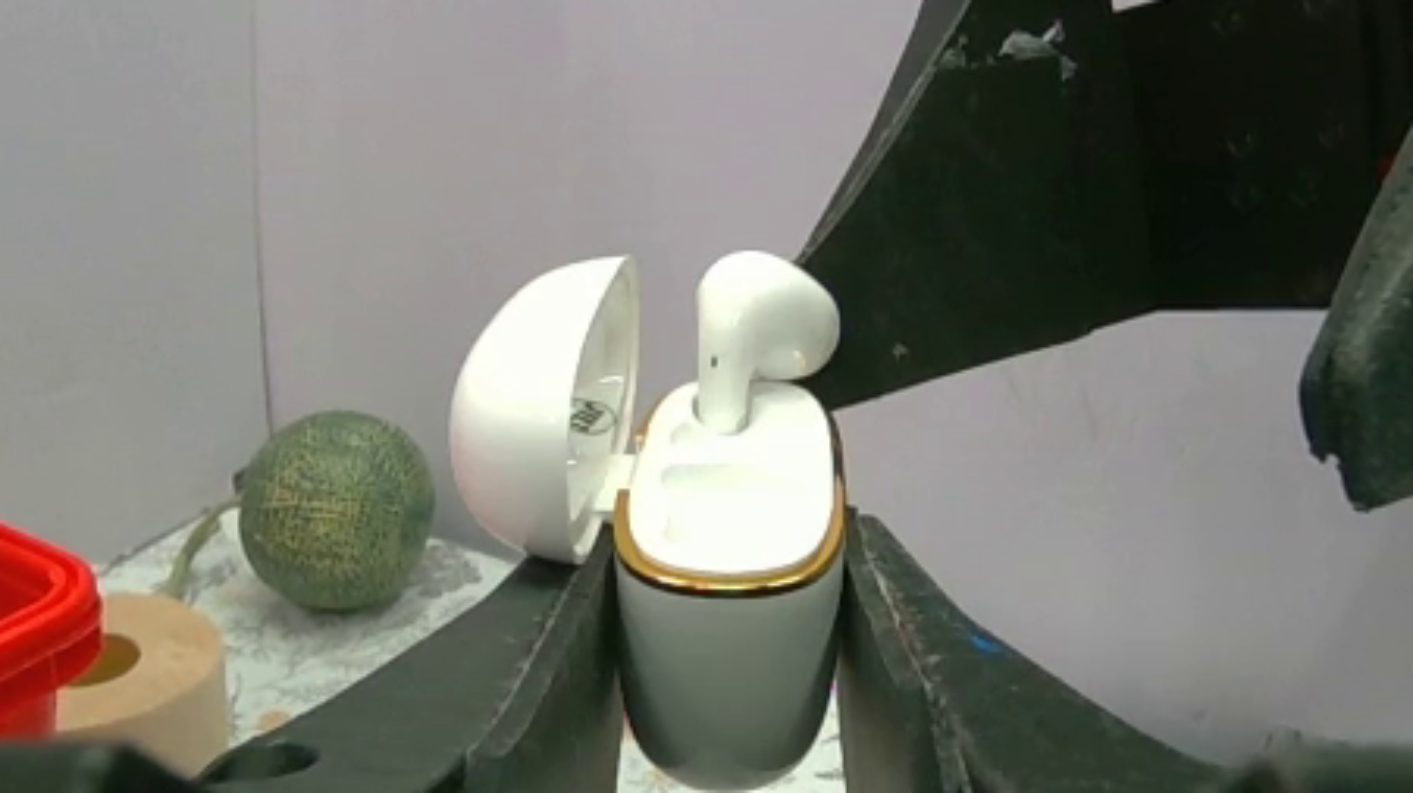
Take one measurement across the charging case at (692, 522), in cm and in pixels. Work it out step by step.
Physical size ≈ 5.1 cm
Opposite edges: (522, 289), (827, 706)
Size in pixels = √((827 - 522)² + (706 - 289)²) = 517 px
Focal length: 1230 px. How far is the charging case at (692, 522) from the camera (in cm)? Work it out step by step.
Depth = focal length · physical size / size in pixels = 1230 · 5.1 / 517 = 12.1 cm
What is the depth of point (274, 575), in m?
0.72
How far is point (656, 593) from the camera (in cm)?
11.1
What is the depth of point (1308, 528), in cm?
70.5
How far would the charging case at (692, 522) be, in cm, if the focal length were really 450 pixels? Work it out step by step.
Depth = focal length · physical size / size in pixels = 450 · 5.1 / 517 = 4.4 cm
